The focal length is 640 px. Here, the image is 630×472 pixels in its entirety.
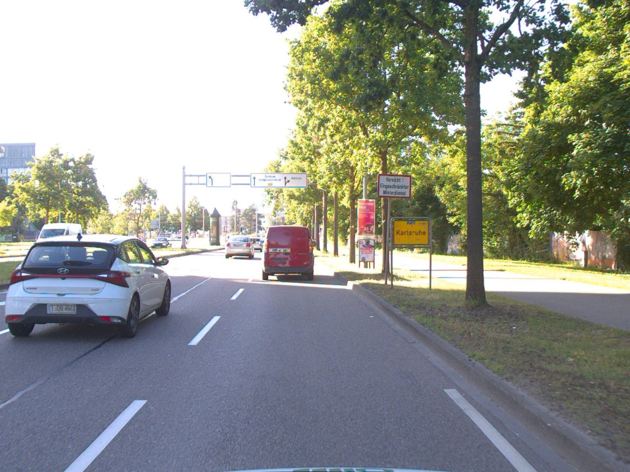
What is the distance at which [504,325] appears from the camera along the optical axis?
9488mm

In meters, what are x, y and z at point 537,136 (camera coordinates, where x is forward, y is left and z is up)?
(23.15, -8.09, 3.45)

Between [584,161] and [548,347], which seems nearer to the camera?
[548,347]

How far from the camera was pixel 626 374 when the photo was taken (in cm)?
631

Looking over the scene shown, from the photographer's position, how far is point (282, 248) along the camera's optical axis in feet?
67.2

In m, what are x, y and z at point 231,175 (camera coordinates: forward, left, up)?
(55.49, 7.32, 5.08)

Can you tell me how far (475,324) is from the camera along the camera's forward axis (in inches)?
375

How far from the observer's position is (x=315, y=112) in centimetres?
2202

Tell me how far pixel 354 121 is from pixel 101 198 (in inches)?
2196

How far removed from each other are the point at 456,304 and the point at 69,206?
58000 mm

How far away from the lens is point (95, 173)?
71.8 metres

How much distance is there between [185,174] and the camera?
5548 cm

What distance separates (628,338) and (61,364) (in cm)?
713

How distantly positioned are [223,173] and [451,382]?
5020 cm

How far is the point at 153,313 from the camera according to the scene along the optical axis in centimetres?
1087

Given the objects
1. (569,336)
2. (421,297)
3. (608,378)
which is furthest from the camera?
(421,297)

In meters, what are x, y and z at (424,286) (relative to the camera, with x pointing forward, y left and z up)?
(16.43, -2.82, -1.26)

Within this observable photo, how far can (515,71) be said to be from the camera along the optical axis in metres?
11.8

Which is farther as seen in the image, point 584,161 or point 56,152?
point 56,152

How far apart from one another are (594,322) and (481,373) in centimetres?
414

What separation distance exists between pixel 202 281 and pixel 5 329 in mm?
12449

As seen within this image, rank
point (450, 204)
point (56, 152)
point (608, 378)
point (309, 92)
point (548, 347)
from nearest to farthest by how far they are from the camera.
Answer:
point (608, 378)
point (548, 347)
point (309, 92)
point (450, 204)
point (56, 152)

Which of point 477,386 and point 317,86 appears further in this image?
point 317,86
